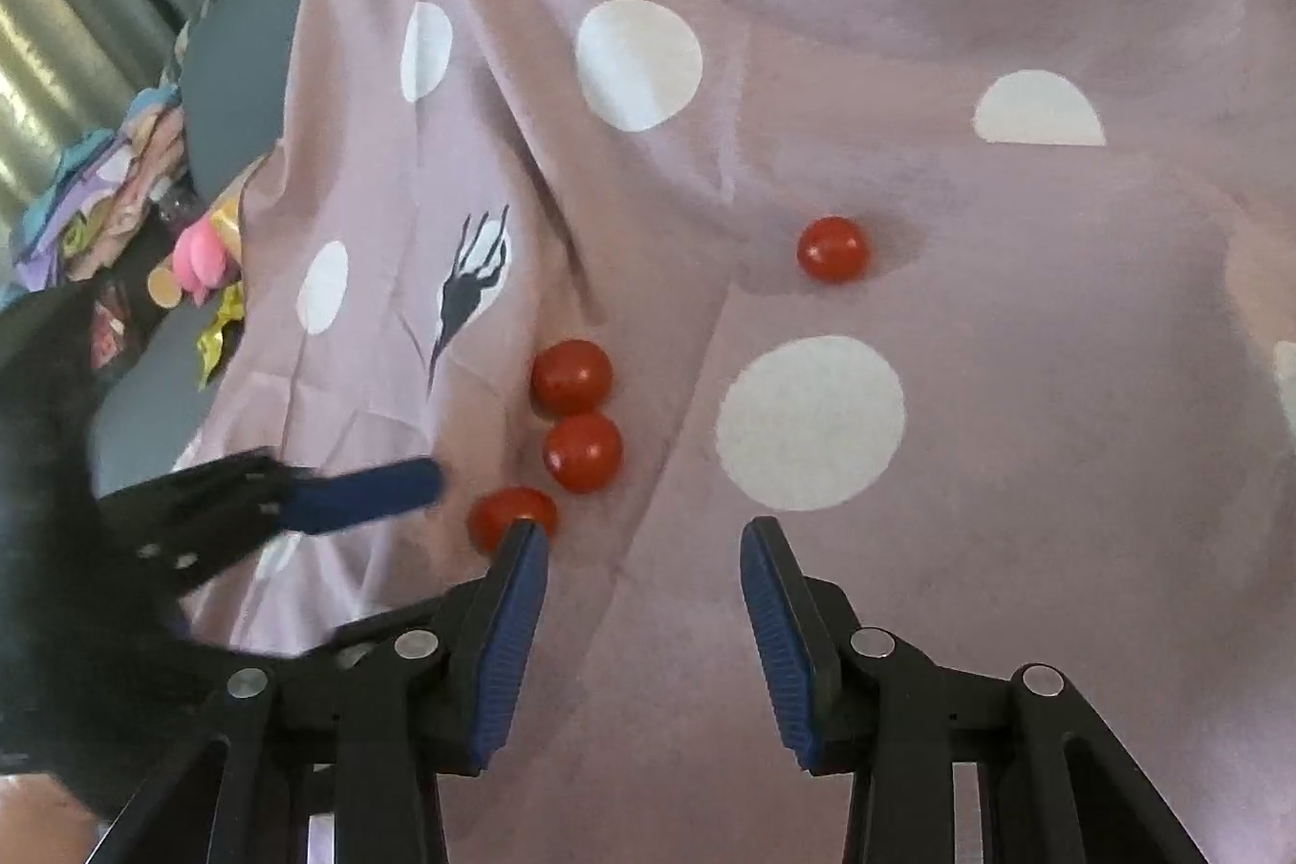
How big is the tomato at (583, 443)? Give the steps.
Actual span ≈ 2.8 cm
Edges: (583, 414), (583, 492)
Span in the image = 492 - 414 = 78 px
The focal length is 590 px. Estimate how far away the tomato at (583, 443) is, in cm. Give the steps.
Depth = focal length · actual span / span in the image = 590 · 2.8 / 78 = 21.2 cm
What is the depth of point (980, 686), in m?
0.07
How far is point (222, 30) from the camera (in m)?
0.51
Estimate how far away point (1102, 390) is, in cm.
14.9
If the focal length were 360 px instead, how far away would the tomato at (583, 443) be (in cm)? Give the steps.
Depth = focal length · actual span / span in the image = 360 · 2.8 / 78 = 12.9 cm
